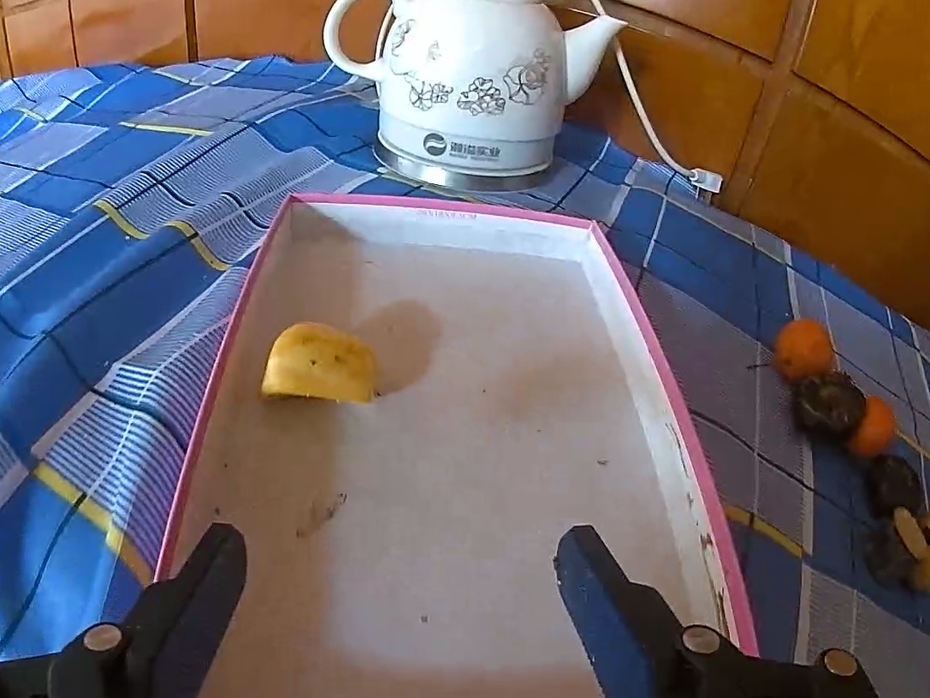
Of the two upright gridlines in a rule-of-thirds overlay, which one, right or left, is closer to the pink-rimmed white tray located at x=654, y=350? Right
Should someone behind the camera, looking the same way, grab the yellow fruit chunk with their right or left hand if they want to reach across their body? Right
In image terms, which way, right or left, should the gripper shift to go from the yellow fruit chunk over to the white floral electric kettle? Right
